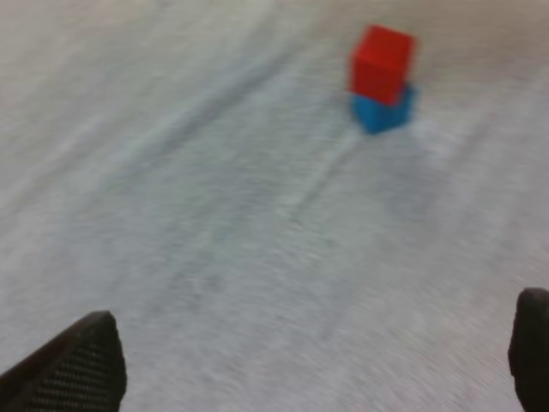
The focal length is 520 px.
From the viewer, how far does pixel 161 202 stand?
386 mm

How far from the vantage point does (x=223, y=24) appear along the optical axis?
0.498m

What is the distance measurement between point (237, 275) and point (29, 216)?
15.5cm

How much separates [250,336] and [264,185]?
120 millimetres

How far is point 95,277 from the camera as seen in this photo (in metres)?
0.352

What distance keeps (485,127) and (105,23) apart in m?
0.360

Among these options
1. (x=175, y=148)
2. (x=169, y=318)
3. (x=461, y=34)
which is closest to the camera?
(x=169, y=318)

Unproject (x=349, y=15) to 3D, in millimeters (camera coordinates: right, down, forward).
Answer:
(63, -197, 520)

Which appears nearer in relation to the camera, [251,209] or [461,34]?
[251,209]

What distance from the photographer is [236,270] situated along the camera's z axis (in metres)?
0.358

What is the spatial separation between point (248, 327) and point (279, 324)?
20 mm

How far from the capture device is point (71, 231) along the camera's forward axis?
36.9 cm

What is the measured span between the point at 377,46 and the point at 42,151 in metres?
0.267

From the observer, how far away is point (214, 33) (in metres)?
0.490

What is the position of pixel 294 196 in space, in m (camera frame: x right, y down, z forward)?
(0.007, -0.014, 0.395)

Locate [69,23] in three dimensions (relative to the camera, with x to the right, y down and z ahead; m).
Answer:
(-0.208, -0.185, 0.508)

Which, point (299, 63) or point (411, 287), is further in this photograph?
point (299, 63)

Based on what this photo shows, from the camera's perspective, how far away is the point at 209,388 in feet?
1.032

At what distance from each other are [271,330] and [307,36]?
0.296 metres

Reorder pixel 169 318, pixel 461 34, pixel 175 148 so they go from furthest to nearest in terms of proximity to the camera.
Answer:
1. pixel 461 34
2. pixel 175 148
3. pixel 169 318

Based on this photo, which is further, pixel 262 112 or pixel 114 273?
pixel 262 112

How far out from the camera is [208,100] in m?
0.442

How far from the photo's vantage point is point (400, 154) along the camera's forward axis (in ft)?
1.383
